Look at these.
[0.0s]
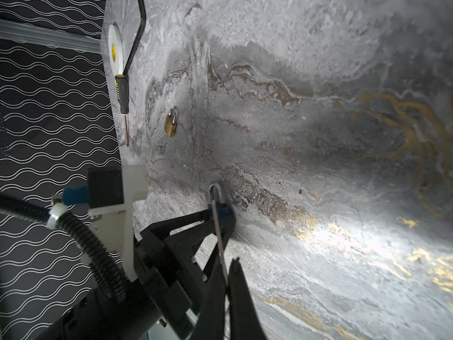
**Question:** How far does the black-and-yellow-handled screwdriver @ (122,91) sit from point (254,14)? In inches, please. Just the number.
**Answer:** 16.9

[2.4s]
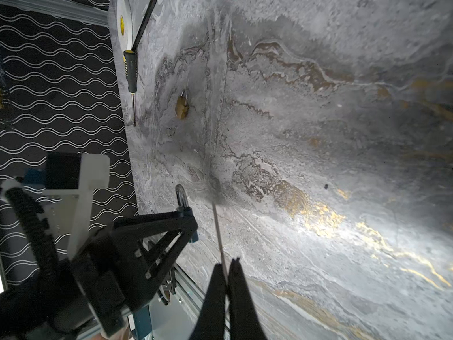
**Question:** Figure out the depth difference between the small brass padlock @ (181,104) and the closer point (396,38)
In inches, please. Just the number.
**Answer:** 7.2

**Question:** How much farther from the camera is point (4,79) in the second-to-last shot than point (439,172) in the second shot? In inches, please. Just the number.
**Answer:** 19.3

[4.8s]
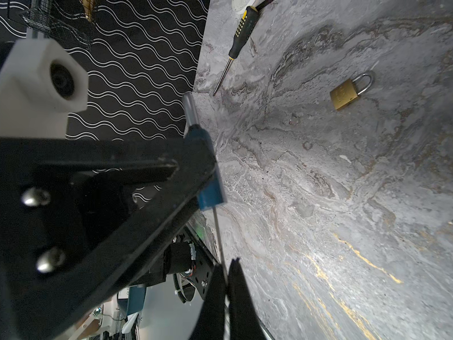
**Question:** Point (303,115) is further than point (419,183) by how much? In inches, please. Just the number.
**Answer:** 4.0

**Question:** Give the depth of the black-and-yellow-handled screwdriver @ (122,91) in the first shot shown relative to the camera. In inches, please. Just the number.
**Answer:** 18.6

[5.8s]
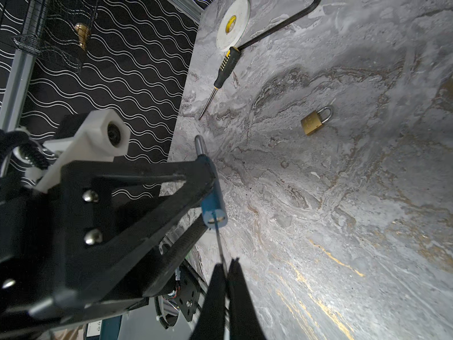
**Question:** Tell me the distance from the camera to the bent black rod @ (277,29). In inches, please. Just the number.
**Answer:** 13.9

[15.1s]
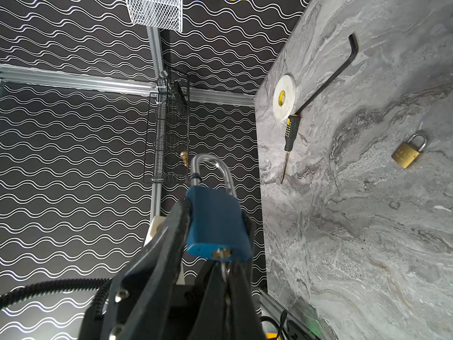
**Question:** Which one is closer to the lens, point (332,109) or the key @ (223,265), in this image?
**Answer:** key @ (223,265)

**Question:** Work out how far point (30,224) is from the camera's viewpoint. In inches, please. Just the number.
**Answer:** 23.2

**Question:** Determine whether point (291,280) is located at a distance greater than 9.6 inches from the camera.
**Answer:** Yes

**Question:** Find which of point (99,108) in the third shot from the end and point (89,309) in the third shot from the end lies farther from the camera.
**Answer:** point (99,108) in the third shot from the end

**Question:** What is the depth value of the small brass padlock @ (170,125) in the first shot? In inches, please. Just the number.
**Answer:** 11.7

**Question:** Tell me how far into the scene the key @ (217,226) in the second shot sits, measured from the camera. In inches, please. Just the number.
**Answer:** 10.8

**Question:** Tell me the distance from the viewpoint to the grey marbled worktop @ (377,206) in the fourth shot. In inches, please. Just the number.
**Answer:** 7.8

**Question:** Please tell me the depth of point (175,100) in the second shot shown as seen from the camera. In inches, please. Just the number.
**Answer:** 12.5

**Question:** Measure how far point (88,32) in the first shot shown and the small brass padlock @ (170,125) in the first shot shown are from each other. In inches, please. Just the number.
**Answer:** 27.1

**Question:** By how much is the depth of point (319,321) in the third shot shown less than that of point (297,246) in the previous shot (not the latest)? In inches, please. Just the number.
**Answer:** 1.6

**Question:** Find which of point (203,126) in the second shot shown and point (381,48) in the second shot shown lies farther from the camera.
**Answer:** point (203,126) in the second shot shown

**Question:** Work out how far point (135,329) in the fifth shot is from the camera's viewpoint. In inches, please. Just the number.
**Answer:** 3.2

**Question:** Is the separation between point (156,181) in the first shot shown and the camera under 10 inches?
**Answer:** No

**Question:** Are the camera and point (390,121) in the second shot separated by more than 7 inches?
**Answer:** No

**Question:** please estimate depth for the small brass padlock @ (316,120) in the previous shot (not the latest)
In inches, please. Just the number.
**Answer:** 10.0

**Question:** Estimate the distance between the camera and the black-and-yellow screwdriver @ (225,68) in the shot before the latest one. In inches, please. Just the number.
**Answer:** 17.2

